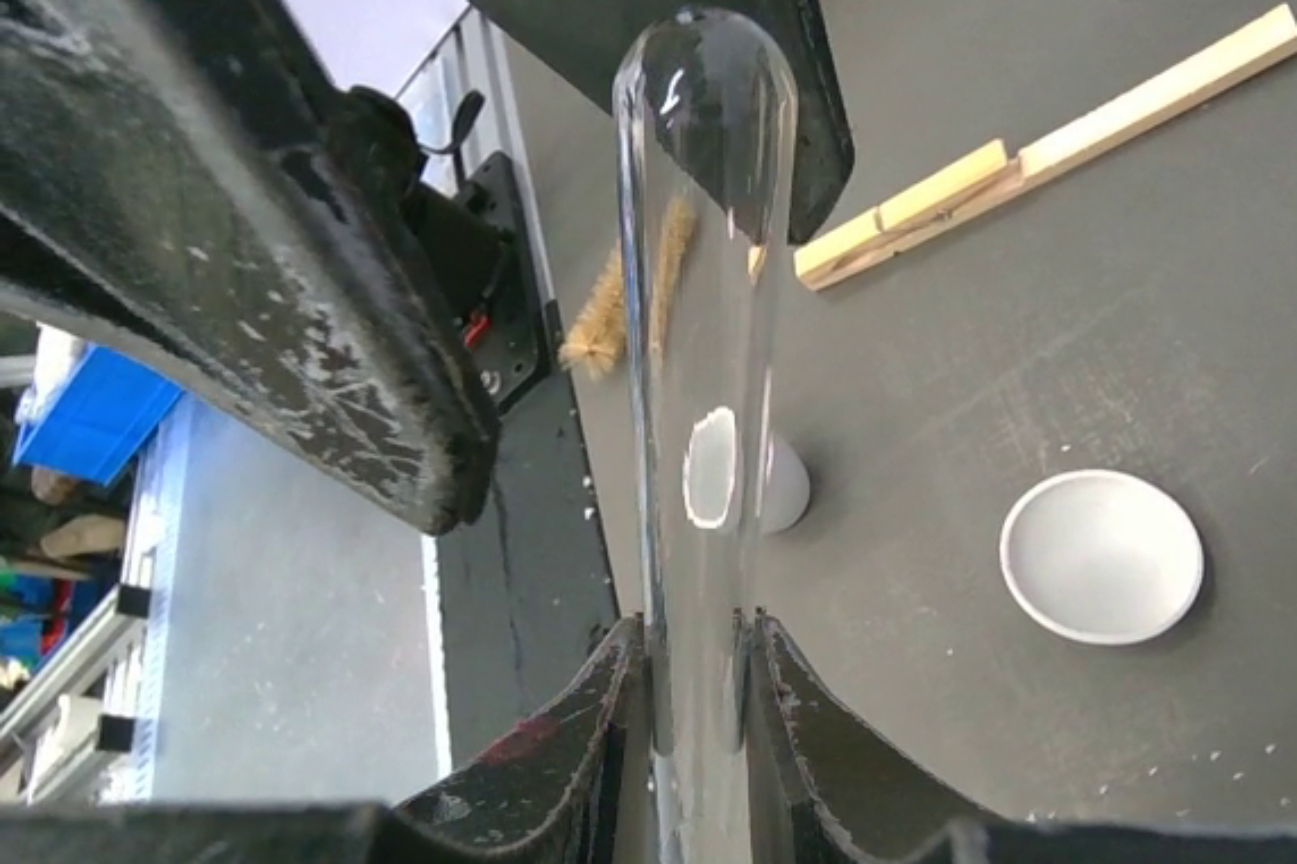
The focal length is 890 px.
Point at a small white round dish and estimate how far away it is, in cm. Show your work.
Position in the image: (1100, 554)
Opposite edges: (1001, 557), (1202, 557)
Size in pixels = 1202 - 1001 = 201 px
Real size ≈ 5.3 cm
Depth = focal length · real size / size in pixels = 890 · 5.3 / 201 = 23.5 cm
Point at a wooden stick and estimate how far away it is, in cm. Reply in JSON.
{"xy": [885, 232], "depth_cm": 32.9}
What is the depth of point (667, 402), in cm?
9.2
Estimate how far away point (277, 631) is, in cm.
58.0
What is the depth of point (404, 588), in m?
0.49
